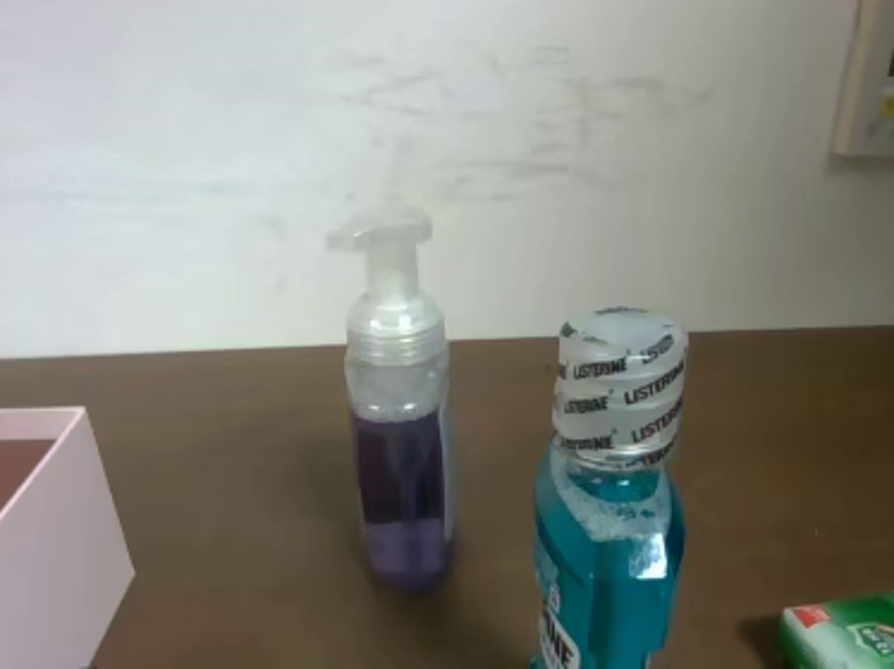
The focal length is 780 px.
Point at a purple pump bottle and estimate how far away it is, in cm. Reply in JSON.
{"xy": [400, 357], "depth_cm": 31.8}
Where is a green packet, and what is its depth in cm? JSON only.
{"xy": [861, 643], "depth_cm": 29.3}
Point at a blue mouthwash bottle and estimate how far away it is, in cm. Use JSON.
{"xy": [605, 498], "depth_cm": 19.0}
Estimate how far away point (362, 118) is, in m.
0.547
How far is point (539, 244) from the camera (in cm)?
60.5
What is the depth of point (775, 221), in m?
0.613
